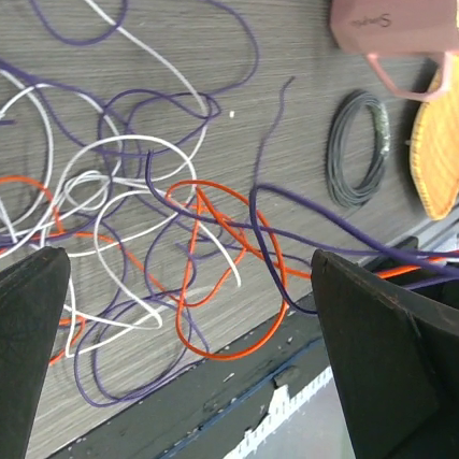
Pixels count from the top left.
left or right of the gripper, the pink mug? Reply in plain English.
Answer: Right, as far as I can tell.
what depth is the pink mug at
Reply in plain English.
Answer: The pink mug sits about 30.6 cm away.
